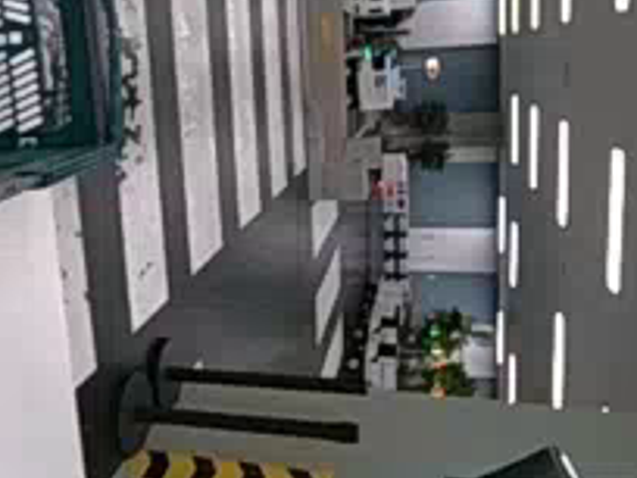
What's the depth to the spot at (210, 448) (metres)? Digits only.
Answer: 2.758
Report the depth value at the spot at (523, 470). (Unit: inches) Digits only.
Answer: 77.9
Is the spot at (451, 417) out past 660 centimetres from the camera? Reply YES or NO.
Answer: NO
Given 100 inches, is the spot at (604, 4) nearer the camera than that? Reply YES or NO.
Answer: NO
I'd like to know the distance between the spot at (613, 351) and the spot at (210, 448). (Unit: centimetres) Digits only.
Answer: 487.4
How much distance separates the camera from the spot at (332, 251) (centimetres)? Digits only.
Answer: 858.5
